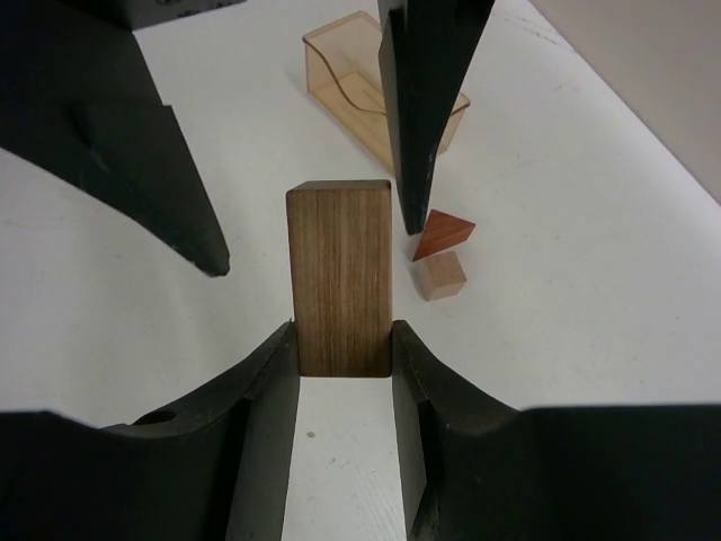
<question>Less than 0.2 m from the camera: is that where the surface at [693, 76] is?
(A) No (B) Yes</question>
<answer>A</answer>
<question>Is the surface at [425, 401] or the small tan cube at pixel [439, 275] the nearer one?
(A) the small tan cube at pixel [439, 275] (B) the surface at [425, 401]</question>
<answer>B</answer>
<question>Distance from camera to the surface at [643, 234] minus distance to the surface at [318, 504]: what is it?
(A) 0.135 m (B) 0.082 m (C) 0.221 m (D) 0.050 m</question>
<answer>A</answer>
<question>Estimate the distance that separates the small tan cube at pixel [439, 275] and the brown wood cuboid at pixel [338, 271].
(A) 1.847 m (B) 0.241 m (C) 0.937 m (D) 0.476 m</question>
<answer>B</answer>
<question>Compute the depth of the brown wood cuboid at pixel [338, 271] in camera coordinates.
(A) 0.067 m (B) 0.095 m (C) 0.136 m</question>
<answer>C</answer>
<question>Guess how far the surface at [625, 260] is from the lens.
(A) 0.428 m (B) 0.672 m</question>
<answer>A</answer>
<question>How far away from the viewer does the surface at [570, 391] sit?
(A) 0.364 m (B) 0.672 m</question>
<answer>A</answer>
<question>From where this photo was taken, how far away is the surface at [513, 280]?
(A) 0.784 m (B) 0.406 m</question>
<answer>B</answer>
